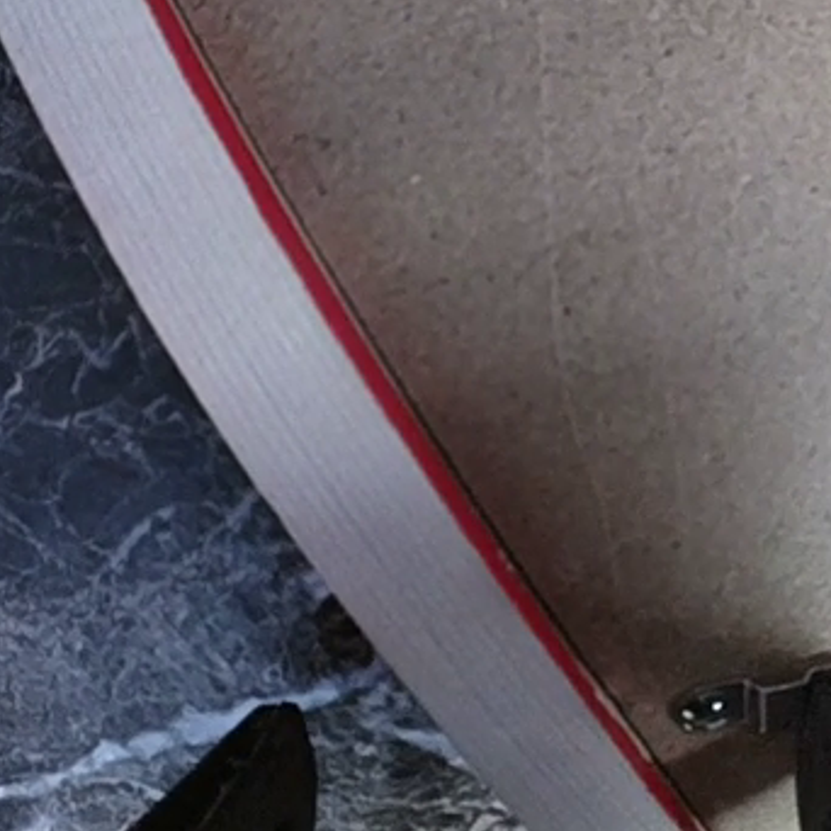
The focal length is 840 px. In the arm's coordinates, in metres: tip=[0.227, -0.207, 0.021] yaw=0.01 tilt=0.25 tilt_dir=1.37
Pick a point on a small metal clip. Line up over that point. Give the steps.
Small metal clip: at (754, 703)
Where the gripper would land: (557, 745)
Gap right in the picture ≈ 0.025 m
Gap up in the picture ≈ 0.002 m
Picture right, in the arm's axes = (cos(yaw), sin(yaw)) = (cos(0.01), sin(0.01)) = (1.000, 0.010)
Picture up, in the arm's axes = (-sin(yaw), cos(yaw)) = (-0.010, 1.000)
Move = gap right × picture right + gap up × picture up = 0.025 × (1.000, 0.010) + 0.002 × (-0.010, 1.000) = (0.025, 0.002) m
Goal = tip + move = (0.227, -0.207) + (0.025, 0.002) = (0.252, -0.205) m
Distance to move = √(0.025² + 0.002²) = 0.025 m
Lined up before the move (within 0.02 m)? 0.025 ≥ 0.02, so no
